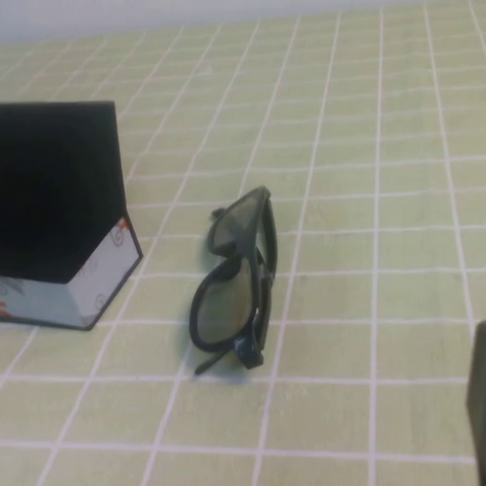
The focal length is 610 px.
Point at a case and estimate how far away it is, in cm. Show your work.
Location: (41, 224)
Edge pixels: (53, 103), (53, 325)
Span in pixels = 325 - 103 = 222 px
Real span ~ 12.8 cm
Distance from the camera = focal length * real span / span in pixels = 610 * 12.8 / 222 = 35.2 cm
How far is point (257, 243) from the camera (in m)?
0.360
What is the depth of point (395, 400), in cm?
28.2
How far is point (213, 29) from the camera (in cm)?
75.9
